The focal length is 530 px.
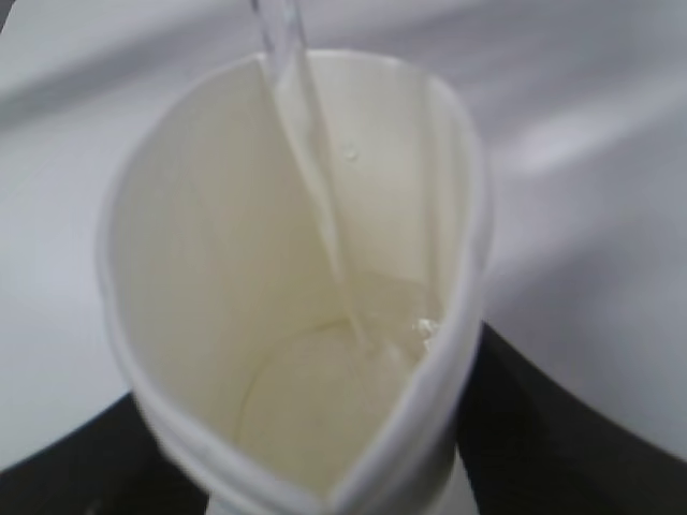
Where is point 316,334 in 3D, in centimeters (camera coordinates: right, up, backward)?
(-1.0, -3.3, -18.1)

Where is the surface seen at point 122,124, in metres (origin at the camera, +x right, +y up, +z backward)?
(-0.145, 0.073, -0.345)

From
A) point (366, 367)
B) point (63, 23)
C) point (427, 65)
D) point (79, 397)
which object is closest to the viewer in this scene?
point (366, 367)

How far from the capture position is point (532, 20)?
0.29 m

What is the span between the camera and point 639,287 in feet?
0.58

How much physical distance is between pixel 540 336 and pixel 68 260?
22.7 cm

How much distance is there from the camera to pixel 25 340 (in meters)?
0.24

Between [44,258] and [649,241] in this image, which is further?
[44,258]

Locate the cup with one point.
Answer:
[269,269]

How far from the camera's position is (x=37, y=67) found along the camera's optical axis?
1.479ft

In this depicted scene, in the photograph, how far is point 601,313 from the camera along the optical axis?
0.17 metres

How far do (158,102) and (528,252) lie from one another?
26.5 cm

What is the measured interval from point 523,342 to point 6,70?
1.620 feet

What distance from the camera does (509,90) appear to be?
261 mm

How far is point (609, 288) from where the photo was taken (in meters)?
0.18

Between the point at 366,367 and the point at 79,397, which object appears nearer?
the point at 366,367

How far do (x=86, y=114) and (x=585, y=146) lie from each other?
320 mm

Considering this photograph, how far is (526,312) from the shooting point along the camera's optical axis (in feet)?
0.60
